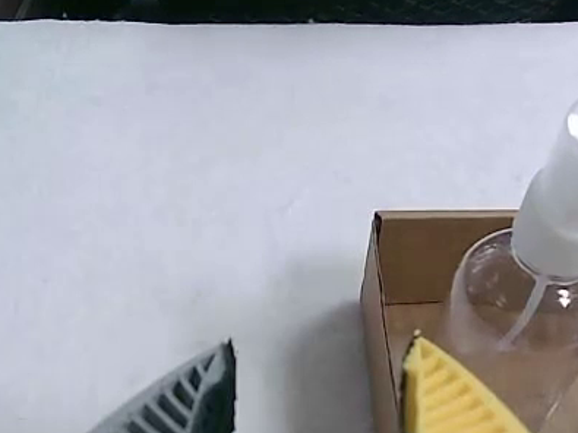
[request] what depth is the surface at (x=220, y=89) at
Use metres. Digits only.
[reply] 0.425
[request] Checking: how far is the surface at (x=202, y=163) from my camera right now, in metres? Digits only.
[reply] 0.378
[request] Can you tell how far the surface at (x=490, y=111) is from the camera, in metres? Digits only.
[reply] 0.413
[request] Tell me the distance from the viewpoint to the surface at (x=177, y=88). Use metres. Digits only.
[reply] 0.425
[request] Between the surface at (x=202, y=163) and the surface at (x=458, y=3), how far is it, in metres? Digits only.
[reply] 0.445
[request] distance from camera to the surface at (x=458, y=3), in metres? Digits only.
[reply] 0.706
